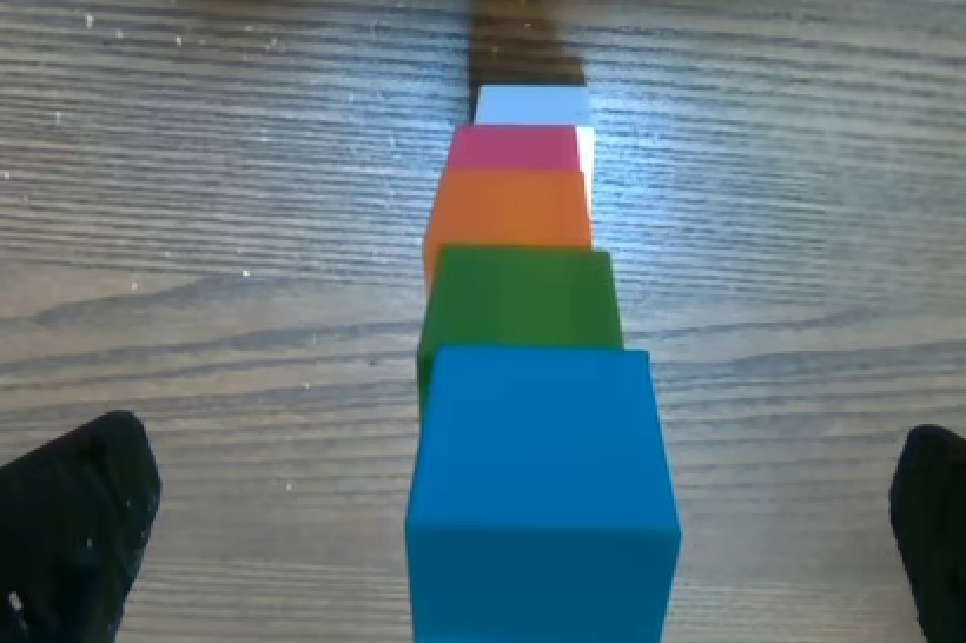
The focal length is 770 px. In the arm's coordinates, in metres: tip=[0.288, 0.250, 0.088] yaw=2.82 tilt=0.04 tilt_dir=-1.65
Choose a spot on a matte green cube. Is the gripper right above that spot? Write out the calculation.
Matte green cube: pixel (519, 297)
Going straight down, the gripper lands at: (522, 464)
Offset right in the image ≈ -0.001 m
Offset up in the image ≈ 0.015 m
Image right, in the arm's axes = (cos(yaw), sin(yaw)) = (cos(2.82), sin(2.82)) = (-0.949, 0.316)
Image up, in the arm's axes = (-sin(yaw), cos(yaw)) = (-0.316, -0.949)
Move = offset right * image right + offset up * image up = -0.001 * (-0.949, 0.316) + 0.015 * (-0.316, -0.949) = (-0.004, -0.015) m
New position = tip + move = (0.288, 0.250) + (-0.004, -0.015) = (0.284, 0.235) m
Distance to move = sqrt((-0.004)^2 + (-0.015)^2) = 0.016 m
Lined up (within 0.02 m)? 0.016 < 0.02, so yes
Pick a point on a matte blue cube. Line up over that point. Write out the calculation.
Matte blue cube: pixel (561, 545)
Going straight down, the gripper lands at: (522, 464)
Offset right in the image ≈ 0.005 m
Offset up in the image ≈ 0.006 m, after correcting for the viewing angle (in raw pixels, the point is below the landing spot)
Image right, in the arm's axes = (cos(yaw), sin(yaw)) = (cos(2.82), sin(2.82)) = (-0.949, 0.316)
Image up, in the arm's axes = (-sin(yaw), cos(yaw)) = (-0.316, -0.949)
Move = offset right * image right + offset up * image up = 0.005 * (-0.949, 0.316) + 0.006 * (-0.316, -0.949) = (-0.007, -0.004) m
New position = tip + move = (0.288, 0.250) + (-0.007, -0.004) = (0.281, 0.246) m
Distance to move = sqrt((-0.007)^2 + (-0.004)^2) = 0.008 m
Lined up before moving (within 0.02 m)? 0.008 < 0.02, so yes
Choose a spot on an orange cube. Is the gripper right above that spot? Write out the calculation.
Orange cube: pixel (500, 206)
Going straight down, the gripper lands at: (522, 464)
Offset right in the image ≈ -0.004 m
Offset up in the image ≈ 0.019 m
Image right, in the arm's axes = (cos(yaw), sin(yaw)) = (cos(2.82), sin(2.82)) = (-0.949, 0.316)
Image up, in the arm's axes = (-sin(yaw), cos(yaw)) = (-0.316, -0.949)
Move = offset right * image right + offset up * image up = -0.004 * (-0.949, 0.316) + 0.019 * (-0.316, -0.949) = (-0.002, -0.019) m
New position = tip + move = (0.288, 0.250) + (-0.002, -0.019) = (0.286, 0.231) m
Distance to move = sqrt((-0.002)^2 + (-0.019)^2) = 0.019 m
Lined up (within 0.02 m)? 0.019 < 0.02, so yes
